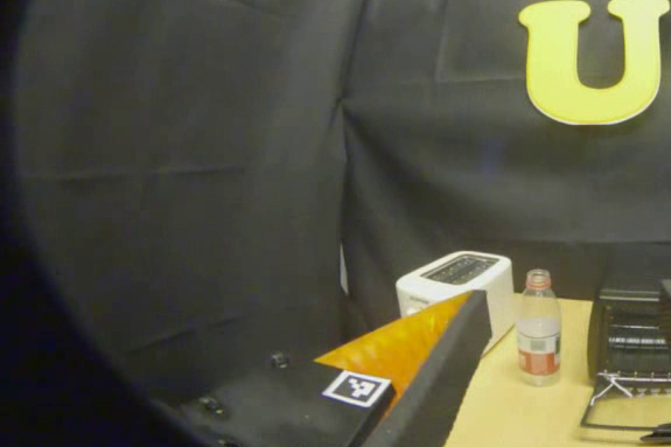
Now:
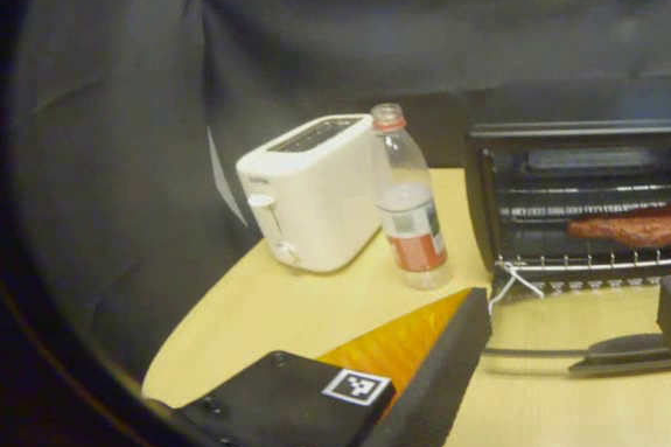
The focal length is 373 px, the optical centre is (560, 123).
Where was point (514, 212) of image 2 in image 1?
[617, 341]
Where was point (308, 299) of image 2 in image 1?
hidden
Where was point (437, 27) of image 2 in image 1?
[563, 185]
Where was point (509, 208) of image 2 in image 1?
[614, 337]
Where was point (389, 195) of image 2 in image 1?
[528, 325]
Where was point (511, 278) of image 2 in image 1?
[610, 384]
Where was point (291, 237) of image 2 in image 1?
hidden
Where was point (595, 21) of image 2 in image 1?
out of view
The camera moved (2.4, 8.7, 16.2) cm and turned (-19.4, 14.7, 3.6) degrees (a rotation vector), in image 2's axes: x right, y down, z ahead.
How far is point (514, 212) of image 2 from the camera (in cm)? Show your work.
In image 1: (617, 341)
Lens distortion: too large to triangulate
Estimated depth ≈ 42.5 cm
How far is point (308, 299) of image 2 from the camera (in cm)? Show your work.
In image 1: hidden, so can't triangulate
Estimated depth ≈ 34.1 cm
